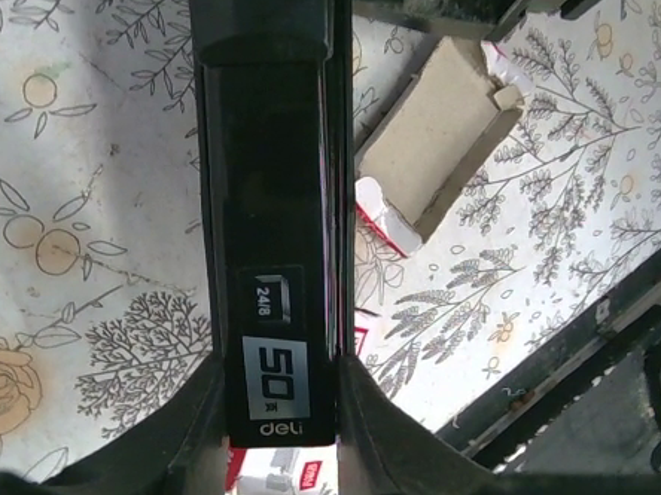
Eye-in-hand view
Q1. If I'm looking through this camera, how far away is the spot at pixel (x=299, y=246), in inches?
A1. 4.6 inches.

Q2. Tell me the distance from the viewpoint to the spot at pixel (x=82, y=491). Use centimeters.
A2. 6.2 centimeters.

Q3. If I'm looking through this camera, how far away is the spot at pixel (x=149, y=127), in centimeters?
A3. 16.3 centimeters.

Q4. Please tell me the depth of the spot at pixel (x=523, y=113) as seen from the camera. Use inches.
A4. 8.9 inches.

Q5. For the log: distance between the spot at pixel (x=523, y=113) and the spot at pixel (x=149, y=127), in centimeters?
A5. 13.9 centimeters.

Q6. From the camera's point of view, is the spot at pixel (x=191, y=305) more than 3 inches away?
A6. Yes.

